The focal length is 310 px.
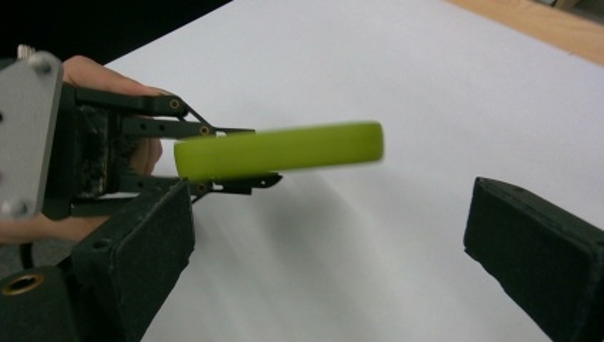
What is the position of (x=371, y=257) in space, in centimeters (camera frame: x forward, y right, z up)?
(24.3, 5.5, -6.8)

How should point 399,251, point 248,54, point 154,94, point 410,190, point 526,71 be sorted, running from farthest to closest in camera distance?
point 248,54 → point 526,71 → point 410,190 → point 399,251 → point 154,94

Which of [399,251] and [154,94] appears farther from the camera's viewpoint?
[399,251]

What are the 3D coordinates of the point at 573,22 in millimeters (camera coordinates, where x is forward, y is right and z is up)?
(377, 333, 182)

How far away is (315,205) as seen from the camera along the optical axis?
0.275m

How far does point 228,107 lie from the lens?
36.0 centimetres

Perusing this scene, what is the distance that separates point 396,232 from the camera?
0.822 ft

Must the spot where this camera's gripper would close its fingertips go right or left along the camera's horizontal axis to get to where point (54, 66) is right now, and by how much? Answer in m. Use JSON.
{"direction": "left", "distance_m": 0.100}

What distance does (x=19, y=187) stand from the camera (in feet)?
0.390

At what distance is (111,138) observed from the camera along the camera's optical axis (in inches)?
6.62

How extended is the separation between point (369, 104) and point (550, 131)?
166 millimetres

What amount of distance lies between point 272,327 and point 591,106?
34.6 cm

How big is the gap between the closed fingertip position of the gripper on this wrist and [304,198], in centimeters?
16.9

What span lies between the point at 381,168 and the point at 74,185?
0.229 meters

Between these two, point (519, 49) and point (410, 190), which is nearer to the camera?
point (410, 190)

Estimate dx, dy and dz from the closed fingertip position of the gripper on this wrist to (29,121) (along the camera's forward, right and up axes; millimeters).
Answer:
(2, -111, 25)

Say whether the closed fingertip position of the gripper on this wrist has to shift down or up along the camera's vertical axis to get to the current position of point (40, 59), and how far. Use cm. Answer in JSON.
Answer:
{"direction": "up", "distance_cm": 4.7}

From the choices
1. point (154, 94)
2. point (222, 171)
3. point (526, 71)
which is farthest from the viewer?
point (526, 71)

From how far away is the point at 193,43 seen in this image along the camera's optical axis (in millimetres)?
442

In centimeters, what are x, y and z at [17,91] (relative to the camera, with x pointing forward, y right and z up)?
(11.2, -10.3, 2.9)

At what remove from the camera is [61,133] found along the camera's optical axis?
6.04 inches

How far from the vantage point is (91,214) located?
16.4cm

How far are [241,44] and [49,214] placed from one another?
334mm

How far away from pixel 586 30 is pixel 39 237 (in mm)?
564

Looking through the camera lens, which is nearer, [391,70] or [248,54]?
[391,70]

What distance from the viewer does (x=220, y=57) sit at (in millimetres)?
415

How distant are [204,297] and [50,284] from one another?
210 mm
